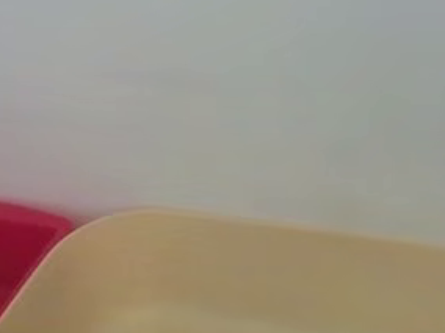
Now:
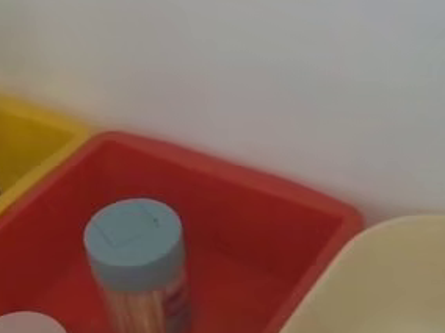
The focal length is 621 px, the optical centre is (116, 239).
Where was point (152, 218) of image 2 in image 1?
out of view
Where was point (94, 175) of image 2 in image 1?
out of view
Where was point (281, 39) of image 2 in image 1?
out of view
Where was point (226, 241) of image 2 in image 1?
out of view
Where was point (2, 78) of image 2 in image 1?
out of view
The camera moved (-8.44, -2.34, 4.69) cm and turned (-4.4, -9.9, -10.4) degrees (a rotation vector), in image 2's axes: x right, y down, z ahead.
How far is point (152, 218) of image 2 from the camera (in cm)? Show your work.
Same point in image 1: out of view, so can't triangulate
Depth ~ 31.6 cm
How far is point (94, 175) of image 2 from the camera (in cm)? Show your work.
Same point in image 1: out of view, so can't triangulate
Depth ~ 40.2 cm
